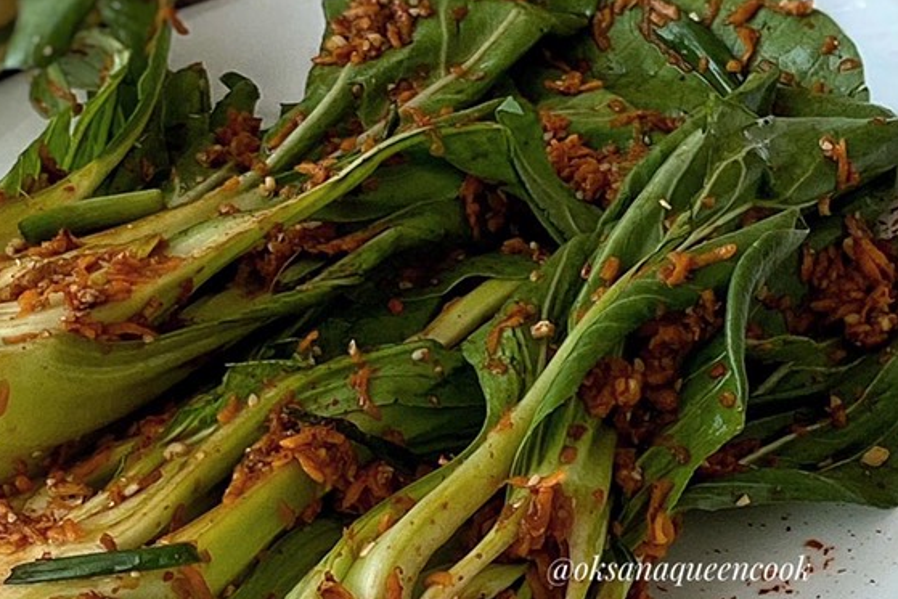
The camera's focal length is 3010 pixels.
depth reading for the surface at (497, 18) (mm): 584
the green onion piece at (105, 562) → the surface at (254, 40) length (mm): 164
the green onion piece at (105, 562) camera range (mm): 504
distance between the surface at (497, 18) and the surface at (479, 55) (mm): 9
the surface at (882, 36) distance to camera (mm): 596
